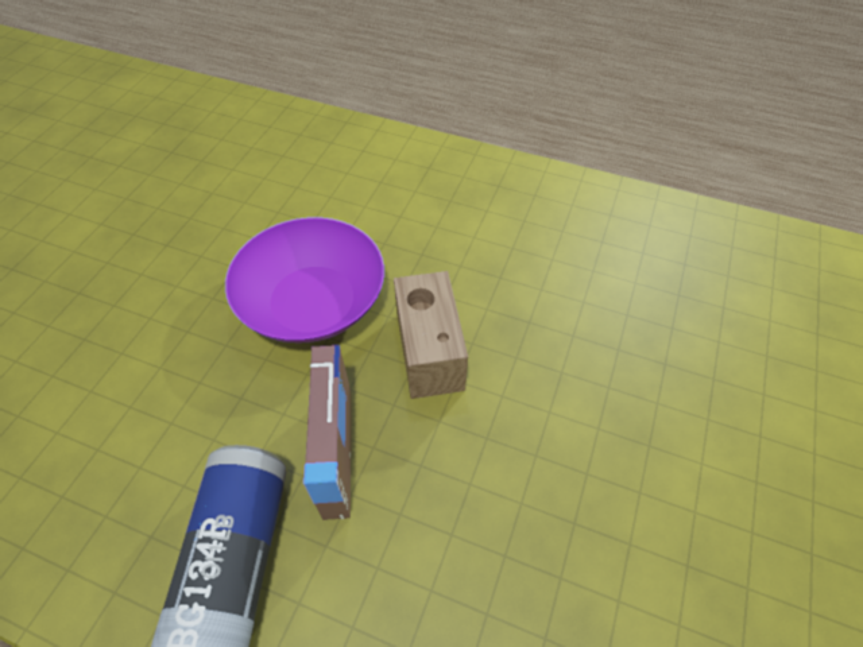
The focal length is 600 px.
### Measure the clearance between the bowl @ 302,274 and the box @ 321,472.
Approximately 1.2 in

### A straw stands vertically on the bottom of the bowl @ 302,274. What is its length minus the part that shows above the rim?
Approximately 1.3 in

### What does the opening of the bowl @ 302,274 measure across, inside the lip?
Approximately 5.0 in

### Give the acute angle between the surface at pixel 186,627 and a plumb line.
Approximately 87°

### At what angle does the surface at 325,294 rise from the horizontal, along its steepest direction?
Approximately 0°

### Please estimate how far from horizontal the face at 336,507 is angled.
Approximately 90°

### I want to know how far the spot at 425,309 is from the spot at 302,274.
Approximately 5.0 in

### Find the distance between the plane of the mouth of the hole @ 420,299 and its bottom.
Approximately 0.7 in

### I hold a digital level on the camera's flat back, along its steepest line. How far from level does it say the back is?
Approximately 35°

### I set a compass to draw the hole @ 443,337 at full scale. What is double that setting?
Approximately 0.4 in

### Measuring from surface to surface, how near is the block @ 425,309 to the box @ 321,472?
Approximately 1.8 in

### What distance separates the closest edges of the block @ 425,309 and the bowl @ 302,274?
Approximately 0.4 in

